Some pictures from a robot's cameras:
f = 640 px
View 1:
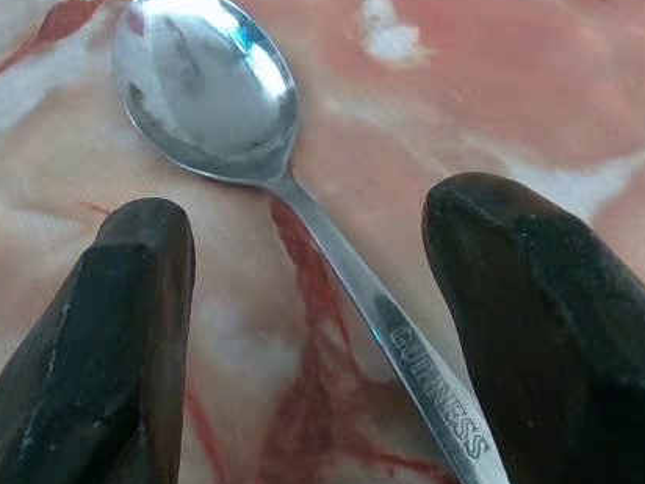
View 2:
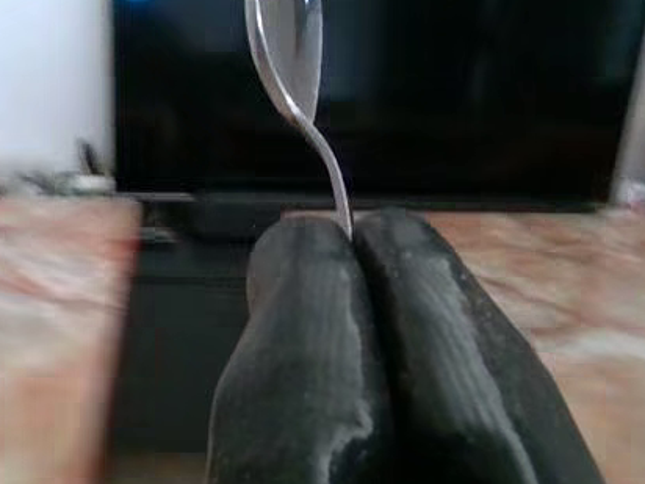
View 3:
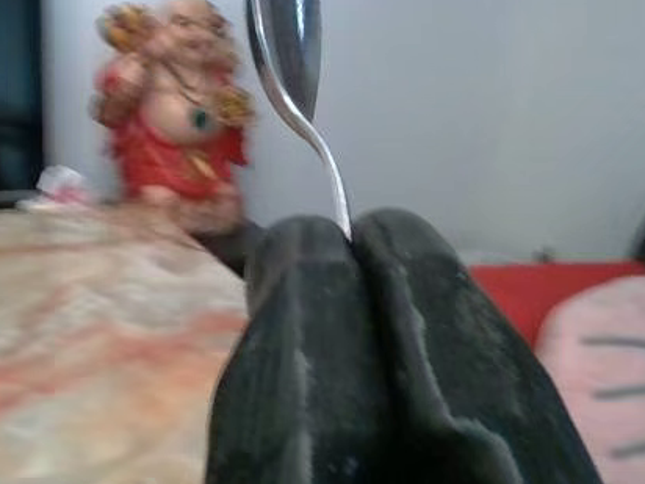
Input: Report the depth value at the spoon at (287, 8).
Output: Approximately 120 mm.
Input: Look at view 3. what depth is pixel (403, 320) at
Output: 68 mm or so.
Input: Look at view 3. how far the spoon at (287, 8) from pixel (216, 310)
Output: They're about 473 mm apart.
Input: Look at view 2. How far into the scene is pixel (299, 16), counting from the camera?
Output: Pixel (299, 16) sits about 124 mm away.
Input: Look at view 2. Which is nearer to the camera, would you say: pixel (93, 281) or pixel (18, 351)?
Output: Closer: pixel (18, 351)
